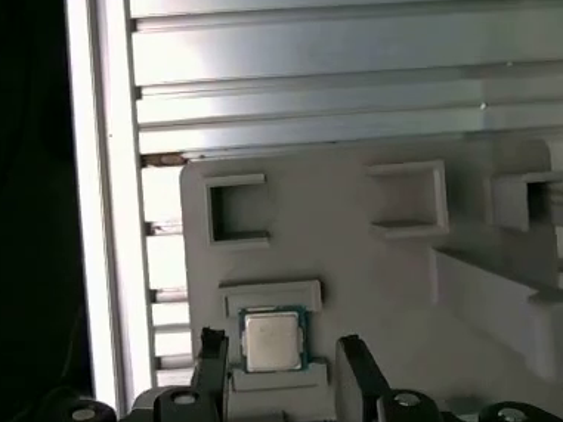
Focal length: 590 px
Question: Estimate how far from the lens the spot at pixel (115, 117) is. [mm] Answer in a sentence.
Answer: The range from the camera to the spot at pixel (115, 117) is 336 millimeters.

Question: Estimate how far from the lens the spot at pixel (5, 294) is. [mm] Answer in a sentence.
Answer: The range from the camera to the spot at pixel (5, 294) is 1162 millimeters.

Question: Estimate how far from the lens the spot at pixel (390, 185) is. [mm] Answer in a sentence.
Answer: The range from the camera to the spot at pixel (390, 185) is 342 millimeters.

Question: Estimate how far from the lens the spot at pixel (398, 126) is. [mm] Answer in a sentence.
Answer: The range from the camera to the spot at pixel (398, 126) is 347 millimeters.

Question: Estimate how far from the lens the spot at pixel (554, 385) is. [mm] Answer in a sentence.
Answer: The range from the camera to the spot at pixel (554, 385) is 358 millimeters.

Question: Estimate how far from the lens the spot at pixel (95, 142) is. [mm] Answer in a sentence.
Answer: The range from the camera to the spot at pixel (95, 142) is 335 millimeters.

